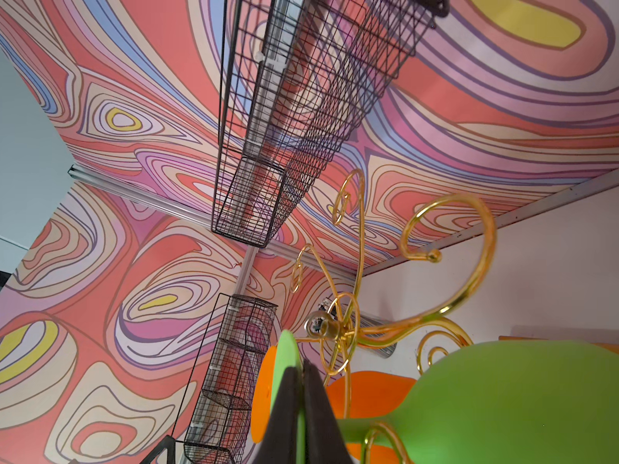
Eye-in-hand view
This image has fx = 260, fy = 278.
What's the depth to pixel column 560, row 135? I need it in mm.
350 mm.
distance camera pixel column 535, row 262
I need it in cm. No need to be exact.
40 cm.
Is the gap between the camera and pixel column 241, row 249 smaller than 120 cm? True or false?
True.
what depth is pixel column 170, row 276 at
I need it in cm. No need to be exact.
76 cm.
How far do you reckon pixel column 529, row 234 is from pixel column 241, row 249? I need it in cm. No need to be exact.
72 cm.
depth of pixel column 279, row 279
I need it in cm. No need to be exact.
88 cm.
